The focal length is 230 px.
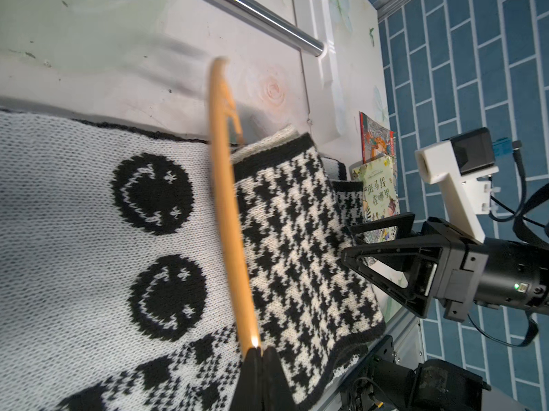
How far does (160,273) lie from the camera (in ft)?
0.549

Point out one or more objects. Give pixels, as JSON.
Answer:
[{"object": "yellow hanger", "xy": [229, 220]}]

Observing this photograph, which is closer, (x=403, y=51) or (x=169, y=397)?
(x=169, y=397)

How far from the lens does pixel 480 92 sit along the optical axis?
54.8 centimetres

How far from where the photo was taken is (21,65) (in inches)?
5.71

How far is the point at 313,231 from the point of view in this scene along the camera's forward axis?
0.254 m

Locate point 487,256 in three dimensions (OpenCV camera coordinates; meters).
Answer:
(0.168, 0.039, 0.191)

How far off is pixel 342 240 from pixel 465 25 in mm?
609

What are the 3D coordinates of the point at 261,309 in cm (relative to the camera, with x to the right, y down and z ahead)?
(-1.3, 9.0, 20.6)

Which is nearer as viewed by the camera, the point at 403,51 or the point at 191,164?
the point at 191,164

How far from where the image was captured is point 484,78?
0.543 meters

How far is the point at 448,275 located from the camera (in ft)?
0.626

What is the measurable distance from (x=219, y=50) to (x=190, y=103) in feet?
0.251

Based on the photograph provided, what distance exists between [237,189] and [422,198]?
600 mm

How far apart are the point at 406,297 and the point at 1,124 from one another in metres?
0.305

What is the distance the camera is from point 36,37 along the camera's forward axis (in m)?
0.153

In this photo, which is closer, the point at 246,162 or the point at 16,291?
the point at 16,291

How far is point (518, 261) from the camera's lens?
8.12 inches
